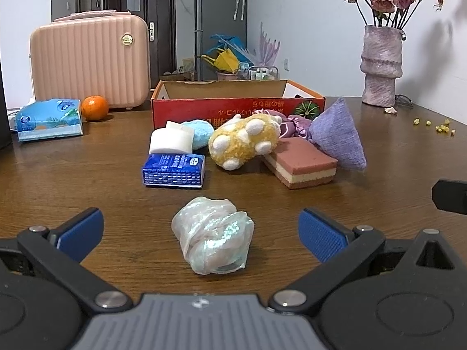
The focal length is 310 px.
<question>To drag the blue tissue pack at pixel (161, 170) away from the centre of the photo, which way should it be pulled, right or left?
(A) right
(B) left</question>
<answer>B</answer>
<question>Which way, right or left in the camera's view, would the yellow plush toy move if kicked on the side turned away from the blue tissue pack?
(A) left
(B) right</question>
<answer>A</answer>
